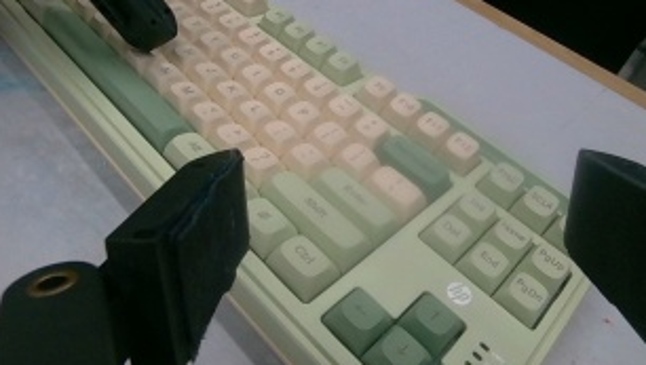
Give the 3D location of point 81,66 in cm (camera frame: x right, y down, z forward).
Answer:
(-11.9, -5.8, 23.8)

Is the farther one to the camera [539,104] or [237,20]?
[539,104]

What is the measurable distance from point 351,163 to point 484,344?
0.094 meters

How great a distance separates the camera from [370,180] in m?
0.204

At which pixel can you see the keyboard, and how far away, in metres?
[328,133], 0.220 metres

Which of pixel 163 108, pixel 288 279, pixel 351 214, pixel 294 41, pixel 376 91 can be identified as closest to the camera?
pixel 288 279

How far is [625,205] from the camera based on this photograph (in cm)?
7.7

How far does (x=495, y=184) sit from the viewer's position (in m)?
0.209

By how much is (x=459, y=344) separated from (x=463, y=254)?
0.130ft

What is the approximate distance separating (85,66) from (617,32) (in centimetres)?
171.3

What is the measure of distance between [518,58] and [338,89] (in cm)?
23.3

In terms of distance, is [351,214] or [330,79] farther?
[330,79]

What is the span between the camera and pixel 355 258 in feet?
0.585

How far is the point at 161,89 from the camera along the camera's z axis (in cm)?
22.9

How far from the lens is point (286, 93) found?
23.7cm

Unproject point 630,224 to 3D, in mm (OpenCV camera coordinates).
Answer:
(54, 8, 76)

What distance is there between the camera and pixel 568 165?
0.974ft

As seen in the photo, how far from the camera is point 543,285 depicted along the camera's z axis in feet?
0.587
